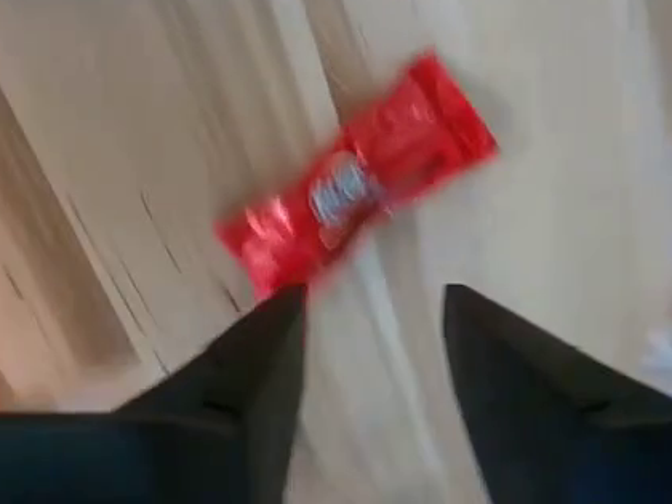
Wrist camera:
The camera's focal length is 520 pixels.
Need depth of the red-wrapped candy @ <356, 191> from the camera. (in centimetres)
15.7 cm
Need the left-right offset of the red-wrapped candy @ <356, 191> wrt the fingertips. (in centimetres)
left 0.4 cm
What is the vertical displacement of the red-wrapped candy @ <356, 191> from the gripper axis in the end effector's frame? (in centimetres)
up 1.0 cm
